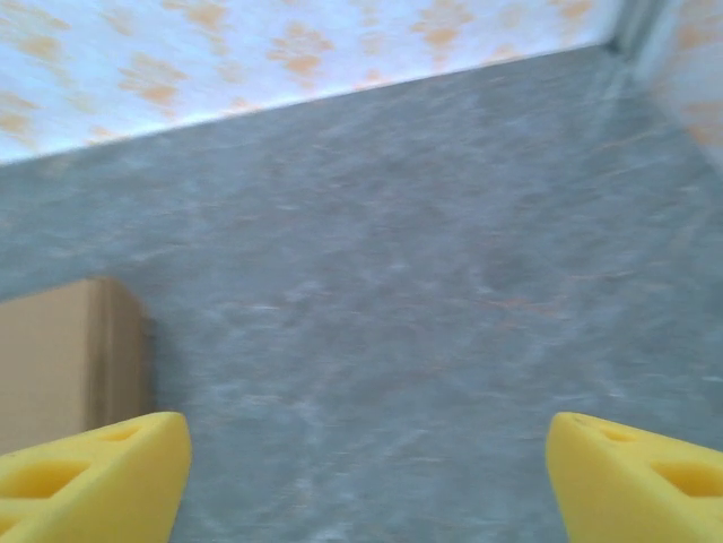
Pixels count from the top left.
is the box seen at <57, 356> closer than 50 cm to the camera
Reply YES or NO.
YES
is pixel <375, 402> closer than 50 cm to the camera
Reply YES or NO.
YES
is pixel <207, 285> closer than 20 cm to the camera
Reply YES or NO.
NO
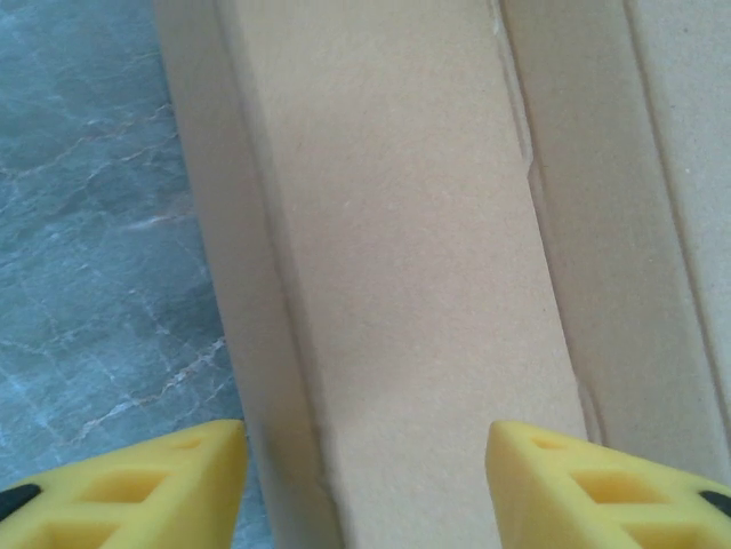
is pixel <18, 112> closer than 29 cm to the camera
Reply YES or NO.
YES
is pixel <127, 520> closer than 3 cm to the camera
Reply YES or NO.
NO
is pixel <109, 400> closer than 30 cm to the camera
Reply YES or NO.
YES
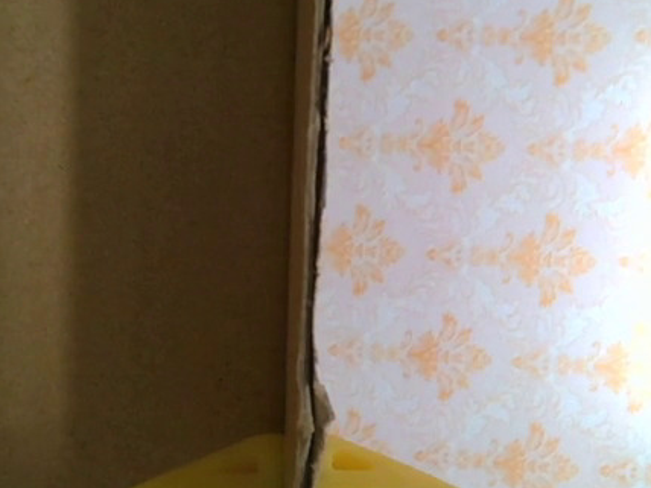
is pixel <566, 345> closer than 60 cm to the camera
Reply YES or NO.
YES
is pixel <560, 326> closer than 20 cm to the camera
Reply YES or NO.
NO
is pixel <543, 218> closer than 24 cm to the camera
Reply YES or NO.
NO
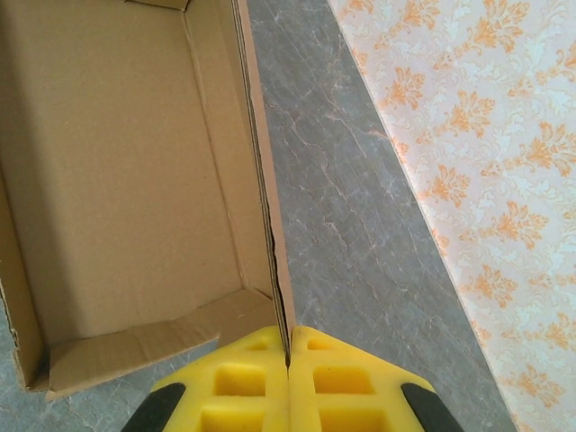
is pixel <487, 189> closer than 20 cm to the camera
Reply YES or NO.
NO
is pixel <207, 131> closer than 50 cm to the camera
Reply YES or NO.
YES
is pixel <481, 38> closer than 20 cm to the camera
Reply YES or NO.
NO
